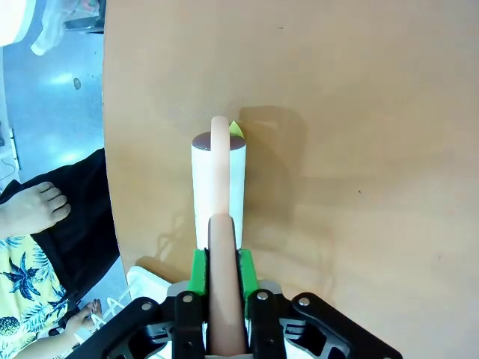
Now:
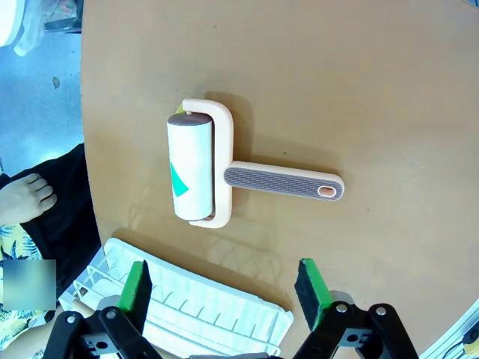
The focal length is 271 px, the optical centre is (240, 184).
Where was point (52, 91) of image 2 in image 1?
[73, 92]
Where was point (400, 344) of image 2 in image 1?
on the gripper
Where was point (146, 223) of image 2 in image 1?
[177, 254]
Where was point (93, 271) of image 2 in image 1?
[115, 304]
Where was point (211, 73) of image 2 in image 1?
[273, 89]
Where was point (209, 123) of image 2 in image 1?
moved
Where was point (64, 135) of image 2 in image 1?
[85, 138]
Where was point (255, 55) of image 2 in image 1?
[333, 70]
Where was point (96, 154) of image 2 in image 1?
[120, 174]
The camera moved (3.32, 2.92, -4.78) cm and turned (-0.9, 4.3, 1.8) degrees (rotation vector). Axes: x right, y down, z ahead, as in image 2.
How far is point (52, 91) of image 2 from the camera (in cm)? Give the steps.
Match in image 1: (73, 92)
Lens distortion: too large to triangulate
Depth ≈ 131.4 cm
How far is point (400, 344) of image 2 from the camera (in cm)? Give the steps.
Match in image 1: it moves with the camera, so can't triangulate
Depth ≈ 6.9 cm
